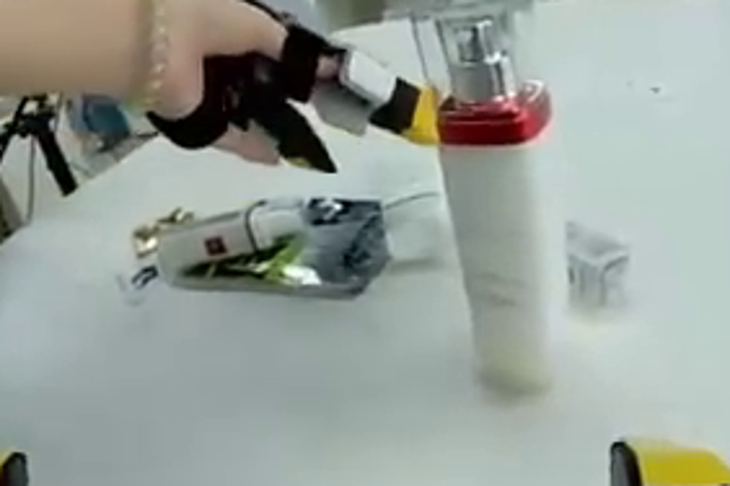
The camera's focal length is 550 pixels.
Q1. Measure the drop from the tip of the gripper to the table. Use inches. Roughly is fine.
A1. 4 inches

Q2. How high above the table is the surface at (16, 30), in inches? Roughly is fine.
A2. 8 inches

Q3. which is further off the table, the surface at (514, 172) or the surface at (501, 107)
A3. the surface at (501, 107)

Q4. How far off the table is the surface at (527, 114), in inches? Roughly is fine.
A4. 5 inches

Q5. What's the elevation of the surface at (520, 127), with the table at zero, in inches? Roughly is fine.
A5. 5 inches

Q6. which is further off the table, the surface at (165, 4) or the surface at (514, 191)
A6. the surface at (165, 4)

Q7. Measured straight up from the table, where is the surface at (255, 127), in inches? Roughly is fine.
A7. 4 inches

